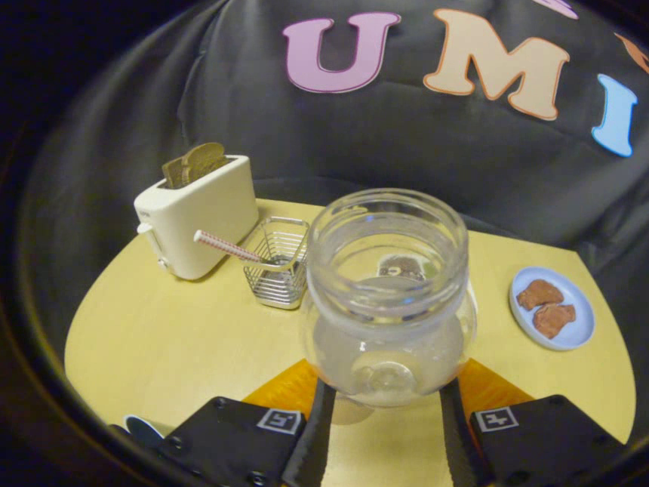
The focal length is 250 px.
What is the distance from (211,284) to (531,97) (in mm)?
780

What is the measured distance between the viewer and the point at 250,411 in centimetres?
7.0

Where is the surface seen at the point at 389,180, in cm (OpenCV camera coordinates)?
(16.6, -19.4, 62.5)

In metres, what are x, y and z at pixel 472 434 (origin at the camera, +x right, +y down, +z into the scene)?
(0.043, 0.074, 0.047)

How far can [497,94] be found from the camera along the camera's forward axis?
0.349 m

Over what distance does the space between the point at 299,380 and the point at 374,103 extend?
2.035 feet

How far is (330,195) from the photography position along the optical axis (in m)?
0.739

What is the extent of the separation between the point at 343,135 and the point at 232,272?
0.464 meters

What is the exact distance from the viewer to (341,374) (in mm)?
87

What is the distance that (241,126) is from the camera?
2.290ft

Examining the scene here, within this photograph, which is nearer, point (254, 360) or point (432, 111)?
point (254, 360)

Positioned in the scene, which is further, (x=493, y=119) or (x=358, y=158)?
(x=358, y=158)

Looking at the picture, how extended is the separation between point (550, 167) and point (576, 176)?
8.8 centimetres

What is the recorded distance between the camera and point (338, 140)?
1.999ft

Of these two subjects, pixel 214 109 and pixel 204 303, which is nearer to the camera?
pixel 204 303

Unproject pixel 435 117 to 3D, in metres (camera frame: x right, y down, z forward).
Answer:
(0.231, -0.343, 0.462)

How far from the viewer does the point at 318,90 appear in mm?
531

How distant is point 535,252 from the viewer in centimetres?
39.9

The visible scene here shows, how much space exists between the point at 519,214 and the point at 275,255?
0.603 metres

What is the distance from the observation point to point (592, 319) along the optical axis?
0.213 metres

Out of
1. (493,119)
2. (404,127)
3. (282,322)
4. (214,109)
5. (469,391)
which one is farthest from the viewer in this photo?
(214,109)

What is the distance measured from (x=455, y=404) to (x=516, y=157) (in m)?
0.616

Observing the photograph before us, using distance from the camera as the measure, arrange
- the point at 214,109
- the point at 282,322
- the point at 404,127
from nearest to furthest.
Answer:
the point at 282,322
the point at 404,127
the point at 214,109
